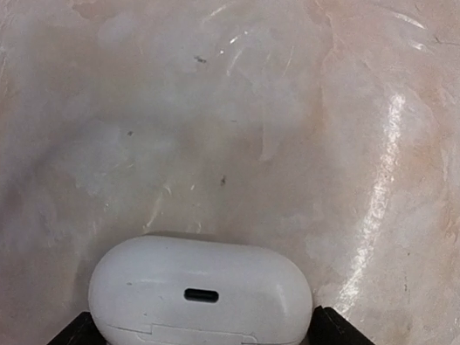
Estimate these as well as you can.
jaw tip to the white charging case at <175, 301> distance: 26 millimetres.
